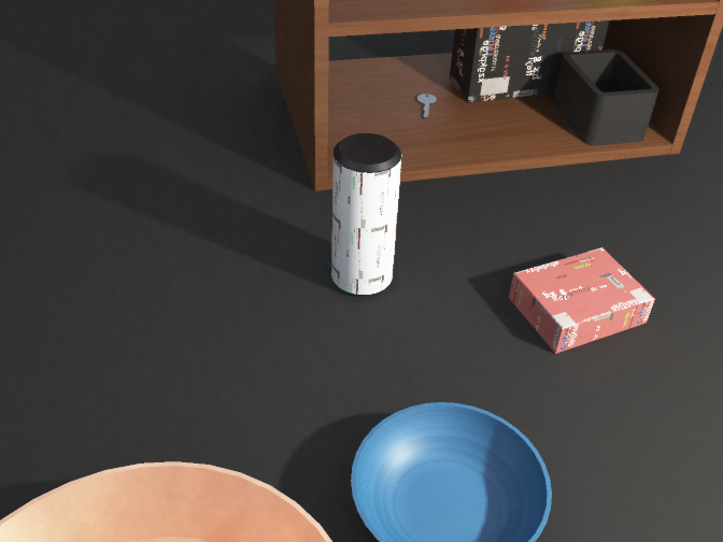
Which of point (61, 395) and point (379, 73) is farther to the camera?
point (379, 73)

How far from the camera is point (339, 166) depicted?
24.52 inches

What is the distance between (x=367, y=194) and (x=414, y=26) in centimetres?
19.2

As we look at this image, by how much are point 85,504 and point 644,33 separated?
2.488 ft

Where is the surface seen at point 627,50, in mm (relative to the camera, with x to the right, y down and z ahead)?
(314, -261, 951)

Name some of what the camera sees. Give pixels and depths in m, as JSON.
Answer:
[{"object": "box", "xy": [580, 299], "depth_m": 0.662}, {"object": "can", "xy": [365, 212], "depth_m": 0.638}, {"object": "bowl", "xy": [450, 478], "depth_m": 0.558}, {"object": "bin", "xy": [598, 108], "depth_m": 0.849}]

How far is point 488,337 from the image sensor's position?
2.192ft

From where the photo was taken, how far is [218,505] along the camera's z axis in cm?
51.2

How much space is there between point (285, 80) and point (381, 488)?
53.5 cm

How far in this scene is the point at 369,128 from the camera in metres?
0.887

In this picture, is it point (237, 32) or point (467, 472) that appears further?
point (237, 32)

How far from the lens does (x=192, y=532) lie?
518 mm

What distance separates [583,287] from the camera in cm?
67.4

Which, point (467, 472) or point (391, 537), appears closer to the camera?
point (391, 537)

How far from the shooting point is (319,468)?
566 mm

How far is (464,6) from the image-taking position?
0.744 metres

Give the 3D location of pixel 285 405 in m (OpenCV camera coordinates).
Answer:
(-0.056, 0.100, 0.607)

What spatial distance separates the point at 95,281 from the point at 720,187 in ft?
2.065
